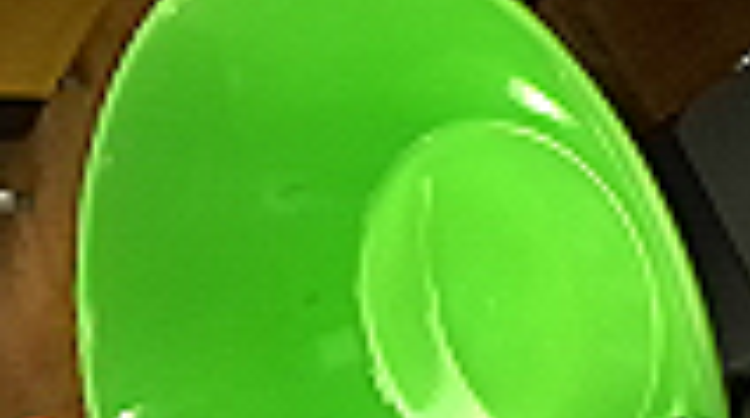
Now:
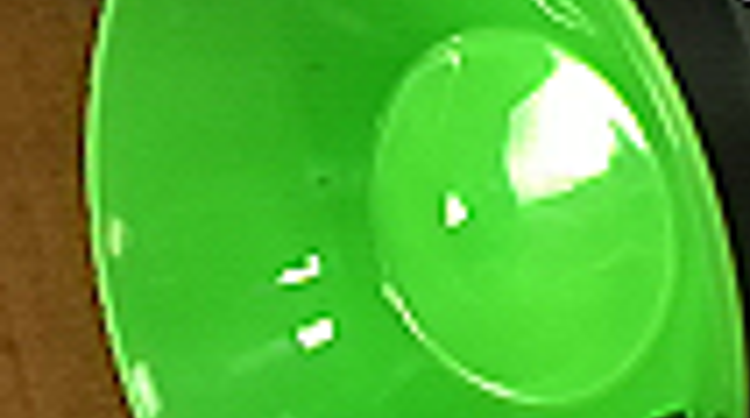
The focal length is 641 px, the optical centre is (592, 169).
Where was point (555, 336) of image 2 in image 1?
out of view
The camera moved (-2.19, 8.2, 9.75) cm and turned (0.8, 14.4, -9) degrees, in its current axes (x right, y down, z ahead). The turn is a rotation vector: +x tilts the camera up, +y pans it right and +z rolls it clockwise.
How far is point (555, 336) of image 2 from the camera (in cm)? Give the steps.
Same point in image 1: out of view, so can't triangulate
Depth ≈ 18.2 cm
